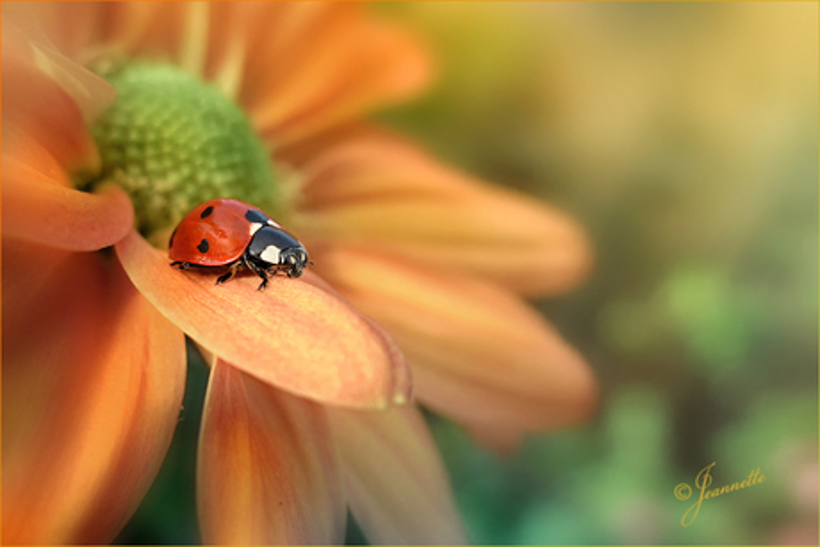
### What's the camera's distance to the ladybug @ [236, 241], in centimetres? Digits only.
5

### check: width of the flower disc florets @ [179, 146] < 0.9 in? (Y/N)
Y.

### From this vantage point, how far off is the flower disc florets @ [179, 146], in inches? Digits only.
2

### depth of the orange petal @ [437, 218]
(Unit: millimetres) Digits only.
60

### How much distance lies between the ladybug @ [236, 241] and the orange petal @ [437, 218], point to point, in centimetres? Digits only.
2

